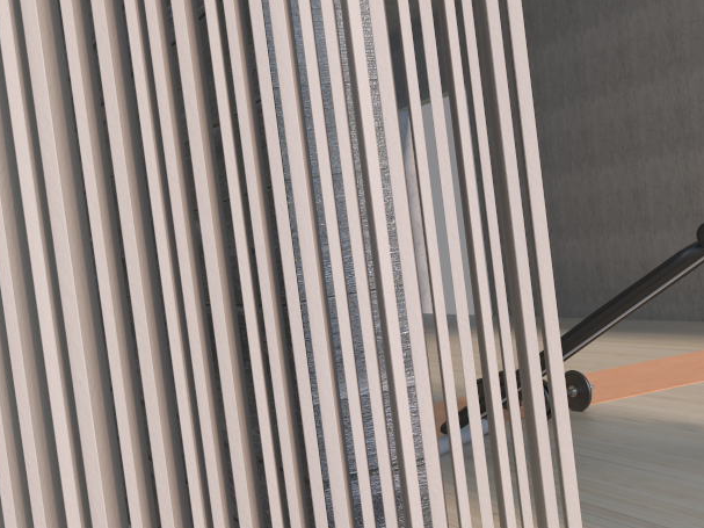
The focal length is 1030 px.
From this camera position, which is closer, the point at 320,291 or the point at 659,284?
the point at 320,291

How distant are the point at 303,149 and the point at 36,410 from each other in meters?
0.39

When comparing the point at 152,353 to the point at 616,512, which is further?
the point at 616,512

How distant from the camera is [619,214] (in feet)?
24.7

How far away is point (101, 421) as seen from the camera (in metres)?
1.02

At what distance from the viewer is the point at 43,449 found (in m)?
0.99

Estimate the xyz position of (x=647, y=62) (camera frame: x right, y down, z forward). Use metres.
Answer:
(1.98, -1.35, 7.10)

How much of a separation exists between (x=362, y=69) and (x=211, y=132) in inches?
7.0

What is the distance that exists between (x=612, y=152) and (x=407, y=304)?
6.68 metres

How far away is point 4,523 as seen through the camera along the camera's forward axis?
3.25ft

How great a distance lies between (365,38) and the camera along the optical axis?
67.0 inches

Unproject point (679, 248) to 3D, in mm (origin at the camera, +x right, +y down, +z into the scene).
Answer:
(2178, -97, 7041)

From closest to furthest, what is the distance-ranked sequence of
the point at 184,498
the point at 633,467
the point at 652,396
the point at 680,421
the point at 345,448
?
the point at 184,498, the point at 345,448, the point at 633,467, the point at 680,421, the point at 652,396

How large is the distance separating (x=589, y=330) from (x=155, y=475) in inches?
99.9

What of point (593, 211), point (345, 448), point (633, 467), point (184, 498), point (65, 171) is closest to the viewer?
point (65, 171)

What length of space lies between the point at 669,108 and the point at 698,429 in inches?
146

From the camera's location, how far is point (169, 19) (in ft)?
6.94

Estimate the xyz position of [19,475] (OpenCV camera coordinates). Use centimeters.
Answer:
(-33, 21, 99)

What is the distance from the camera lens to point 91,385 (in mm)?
1003

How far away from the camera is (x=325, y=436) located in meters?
1.10

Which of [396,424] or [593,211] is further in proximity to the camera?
[593,211]

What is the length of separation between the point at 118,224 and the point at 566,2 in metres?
5.75

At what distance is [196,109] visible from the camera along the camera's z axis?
105 cm
